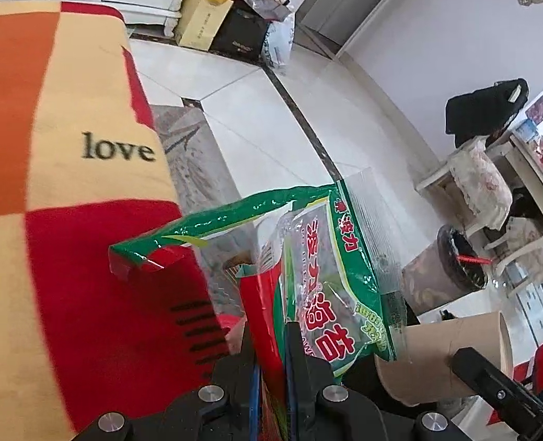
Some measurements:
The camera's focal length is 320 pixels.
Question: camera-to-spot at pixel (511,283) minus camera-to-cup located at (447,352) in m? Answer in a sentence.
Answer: Relative to the cup located at (447,352), the spot at pixel (511,283) is further back by 2.01 meters.

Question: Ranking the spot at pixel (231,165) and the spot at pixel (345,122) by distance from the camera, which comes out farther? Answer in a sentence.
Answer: Given the spot at pixel (231,165) and the spot at pixel (345,122), the farther one from the lens is the spot at pixel (345,122).

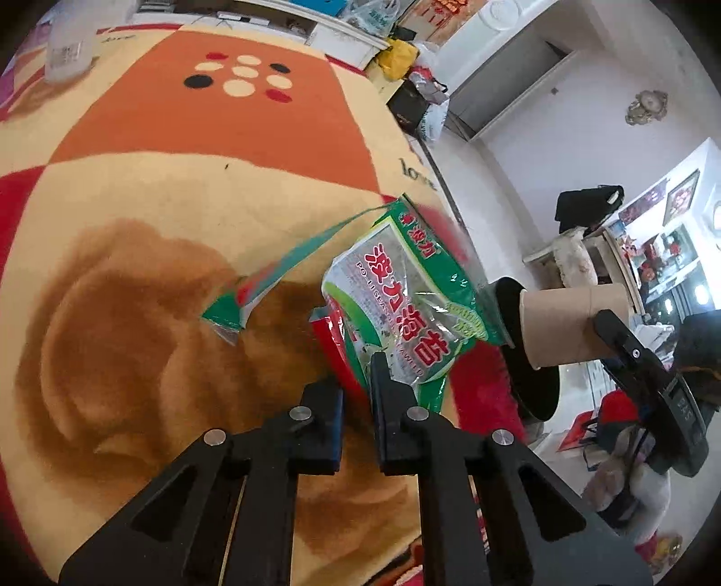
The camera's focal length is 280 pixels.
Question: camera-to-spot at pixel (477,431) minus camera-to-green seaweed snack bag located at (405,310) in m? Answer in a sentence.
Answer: Relative to the green seaweed snack bag located at (405,310), the spot at pixel (477,431) is further back by 0.03 meters.

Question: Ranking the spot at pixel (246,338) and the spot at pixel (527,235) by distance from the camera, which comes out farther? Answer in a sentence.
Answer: Given the spot at pixel (246,338) and the spot at pixel (527,235), the farther one from the lens is the spot at pixel (527,235).

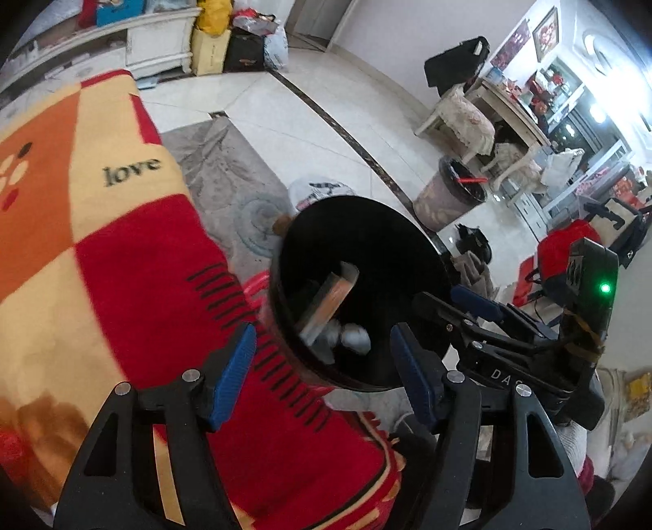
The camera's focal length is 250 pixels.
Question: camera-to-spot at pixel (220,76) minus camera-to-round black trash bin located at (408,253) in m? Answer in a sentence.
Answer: Relative to the round black trash bin located at (408,253), the spot at pixel (220,76) is further back by 0.87 meters.

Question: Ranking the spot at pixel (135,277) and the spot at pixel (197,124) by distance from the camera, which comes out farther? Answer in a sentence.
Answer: Given the spot at pixel (135,277) and the spot at pixel (197,124), the farther one from the lens is the spot at pixel (197,124).

